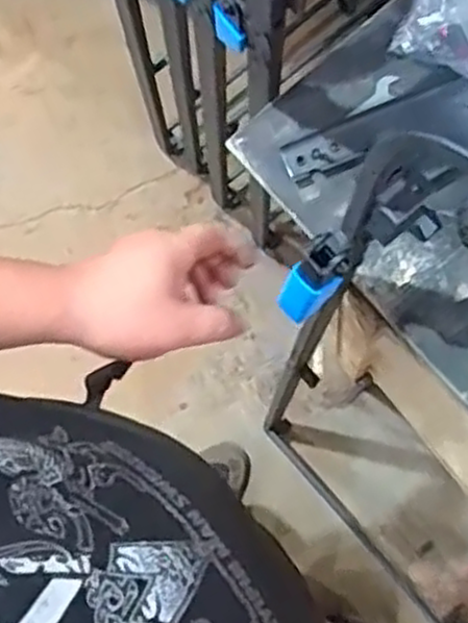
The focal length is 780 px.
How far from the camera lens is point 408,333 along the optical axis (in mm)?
655

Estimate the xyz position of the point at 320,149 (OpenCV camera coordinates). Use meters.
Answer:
(0.077, -0.142, 0.677)

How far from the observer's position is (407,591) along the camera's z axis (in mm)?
1338

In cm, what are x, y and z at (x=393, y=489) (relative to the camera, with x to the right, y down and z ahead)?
(28.3, 31.4, 136.0)

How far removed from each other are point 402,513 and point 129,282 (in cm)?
100.5

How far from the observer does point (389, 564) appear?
1.342 metres

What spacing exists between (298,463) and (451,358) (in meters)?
0.780

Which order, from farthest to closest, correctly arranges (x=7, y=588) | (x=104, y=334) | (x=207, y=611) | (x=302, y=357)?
1. (x=302, y=357)
2. (x=104, y=334)
3. (x=207, y=611)
4. (x=7, y=588)

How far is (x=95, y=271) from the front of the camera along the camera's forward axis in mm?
497

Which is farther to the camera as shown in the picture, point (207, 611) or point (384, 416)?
point (384, 416)

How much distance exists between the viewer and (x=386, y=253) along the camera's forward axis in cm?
65.9

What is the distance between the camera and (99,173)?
1578 millimetres

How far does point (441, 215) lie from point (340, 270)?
0.179 meters

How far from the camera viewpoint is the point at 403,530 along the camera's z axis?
1.351 meters

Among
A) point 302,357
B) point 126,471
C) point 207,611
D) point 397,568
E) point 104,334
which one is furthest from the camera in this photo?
point 397,568

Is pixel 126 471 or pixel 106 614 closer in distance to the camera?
pixel 106 614

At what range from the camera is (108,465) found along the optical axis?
35.8cm

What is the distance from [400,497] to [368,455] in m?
0.091

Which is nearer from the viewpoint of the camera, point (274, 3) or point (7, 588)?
point (7, 588)

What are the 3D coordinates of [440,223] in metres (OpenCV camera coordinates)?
(0.180, -0.077, 0.661)

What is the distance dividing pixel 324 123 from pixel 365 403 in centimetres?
80.4

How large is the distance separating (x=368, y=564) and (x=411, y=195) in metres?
0.986

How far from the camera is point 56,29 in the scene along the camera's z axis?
157.0 cm
